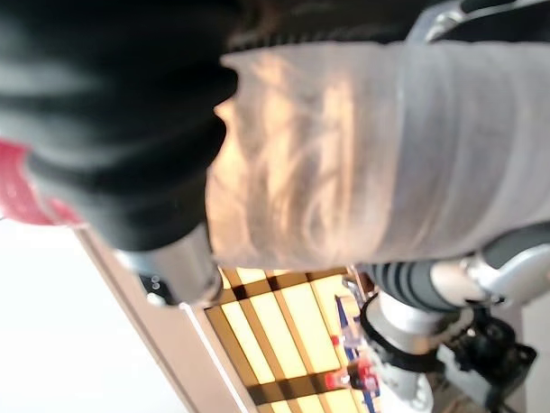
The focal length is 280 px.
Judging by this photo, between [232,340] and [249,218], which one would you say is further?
[232,340]

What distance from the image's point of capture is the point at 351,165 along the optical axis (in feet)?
0.33

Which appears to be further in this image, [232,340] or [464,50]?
[232,340]

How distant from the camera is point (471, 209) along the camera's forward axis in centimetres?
10.8

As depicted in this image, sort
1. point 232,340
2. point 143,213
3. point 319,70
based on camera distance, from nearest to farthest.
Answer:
point 143,213, point 319,70, point 232,340

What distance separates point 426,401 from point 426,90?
188 mm

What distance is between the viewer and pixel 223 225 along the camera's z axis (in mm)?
113

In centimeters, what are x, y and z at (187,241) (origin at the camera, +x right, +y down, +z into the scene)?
(-2.5, 1.0, 8.0)

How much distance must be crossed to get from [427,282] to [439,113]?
8.1cm

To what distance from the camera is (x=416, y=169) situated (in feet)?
0.33

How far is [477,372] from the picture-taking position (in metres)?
0.15

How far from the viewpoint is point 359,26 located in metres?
0.10

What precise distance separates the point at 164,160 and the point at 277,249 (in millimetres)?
66

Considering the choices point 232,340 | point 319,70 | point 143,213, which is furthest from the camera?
point 232,340

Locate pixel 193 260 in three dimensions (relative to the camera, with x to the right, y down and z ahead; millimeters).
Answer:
(-26, 17, 89)

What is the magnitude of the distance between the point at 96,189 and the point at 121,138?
0.046 ft

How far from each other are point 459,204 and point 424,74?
0.154 feet

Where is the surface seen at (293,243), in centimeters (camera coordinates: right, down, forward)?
(0.7, 1.5, 11.4)

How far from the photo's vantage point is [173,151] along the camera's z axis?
0.208ft

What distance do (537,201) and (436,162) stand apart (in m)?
0.04

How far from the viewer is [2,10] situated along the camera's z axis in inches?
1.53

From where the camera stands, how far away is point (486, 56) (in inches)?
3.92

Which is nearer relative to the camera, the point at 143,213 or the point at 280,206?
the point at 143,213
